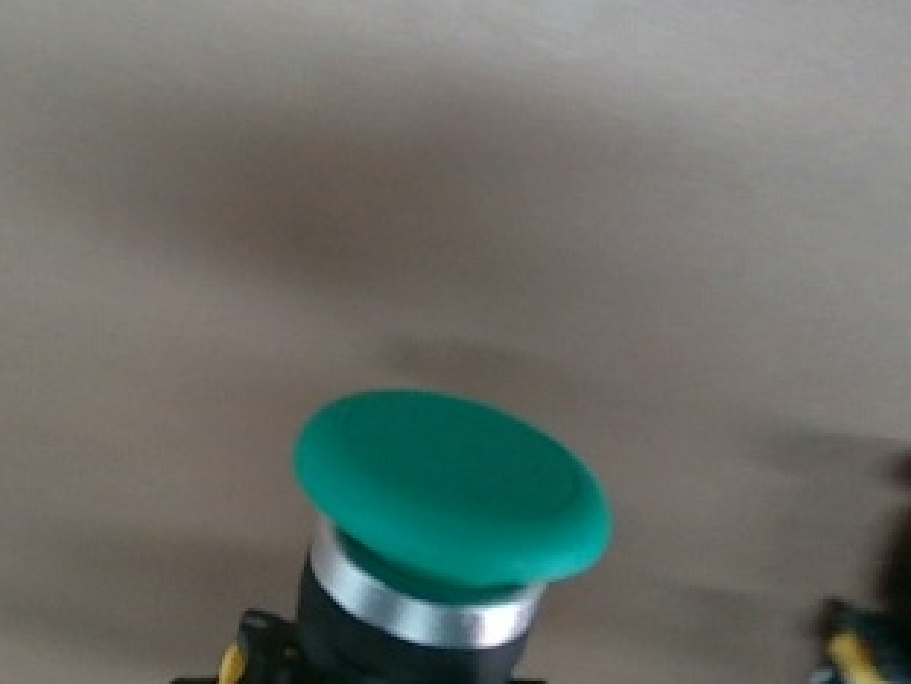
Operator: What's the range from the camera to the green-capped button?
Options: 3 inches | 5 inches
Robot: 5 inches
